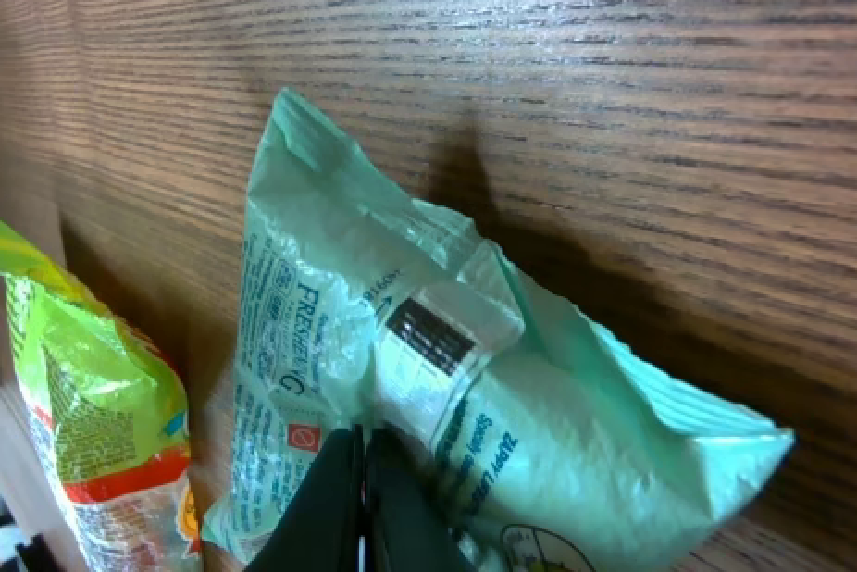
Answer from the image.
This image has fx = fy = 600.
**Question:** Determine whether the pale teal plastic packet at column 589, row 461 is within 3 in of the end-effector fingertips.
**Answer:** Yes.

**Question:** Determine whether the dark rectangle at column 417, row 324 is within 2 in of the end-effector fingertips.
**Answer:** Yes.

